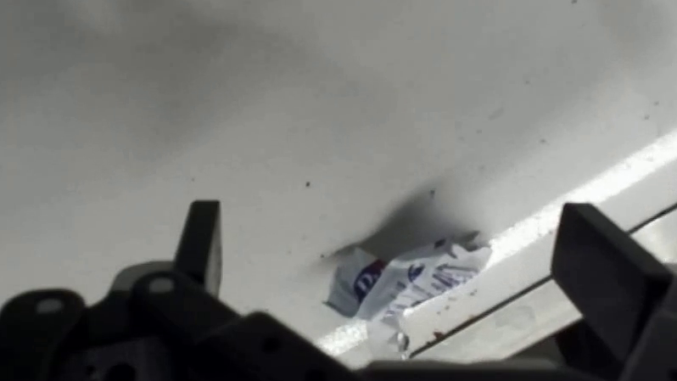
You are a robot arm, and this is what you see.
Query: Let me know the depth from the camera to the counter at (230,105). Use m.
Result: Approx. 0.19 m.
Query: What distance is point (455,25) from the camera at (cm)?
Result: Approx. 18 cm.
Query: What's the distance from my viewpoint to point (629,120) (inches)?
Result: Approx. 8 in.
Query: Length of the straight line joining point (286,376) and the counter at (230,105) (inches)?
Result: Approx. 5 in.
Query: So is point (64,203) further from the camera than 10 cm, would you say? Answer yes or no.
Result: Yes.
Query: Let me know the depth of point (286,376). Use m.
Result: Approx. 0.09 m.
